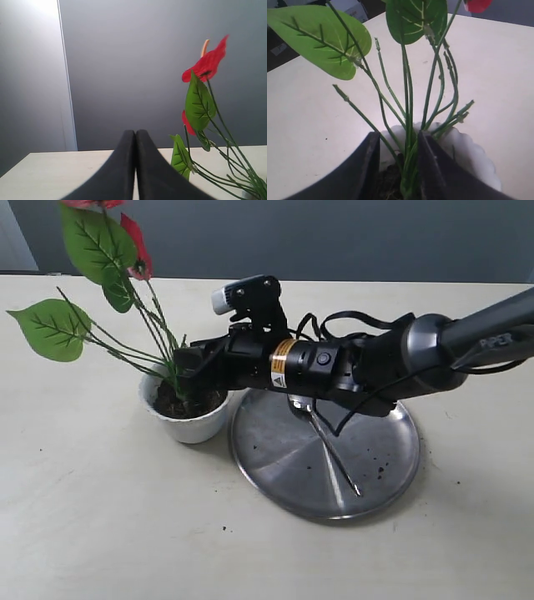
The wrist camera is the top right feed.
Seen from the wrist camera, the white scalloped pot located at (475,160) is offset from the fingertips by 2.2 inches to the right.
